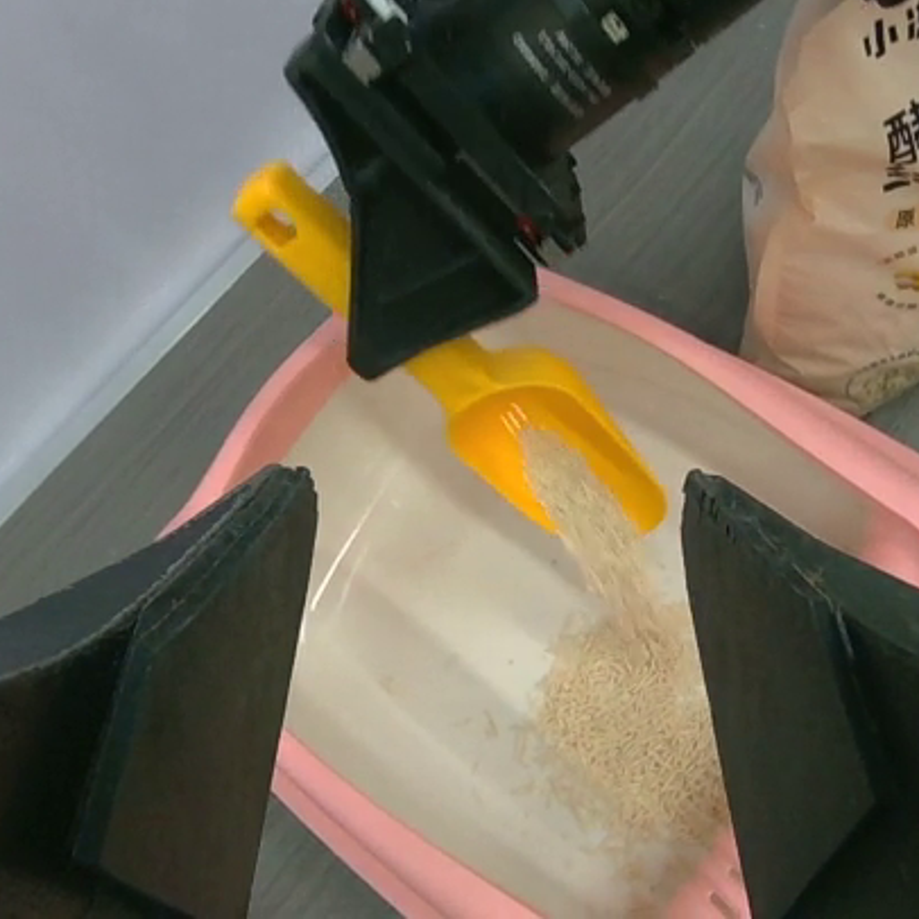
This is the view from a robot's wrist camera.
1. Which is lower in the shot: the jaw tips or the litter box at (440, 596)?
The litter box at (440, 596).
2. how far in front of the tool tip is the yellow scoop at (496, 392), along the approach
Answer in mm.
131 millimeters.
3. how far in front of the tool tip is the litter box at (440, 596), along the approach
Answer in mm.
147 millimeters.
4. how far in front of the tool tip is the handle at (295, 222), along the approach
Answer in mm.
150 millimeters.
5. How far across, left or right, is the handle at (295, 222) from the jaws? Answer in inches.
2.7 inches to the left.
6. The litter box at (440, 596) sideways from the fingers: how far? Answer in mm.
38 millimeters to the left.
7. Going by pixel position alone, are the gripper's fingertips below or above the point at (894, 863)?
Above.
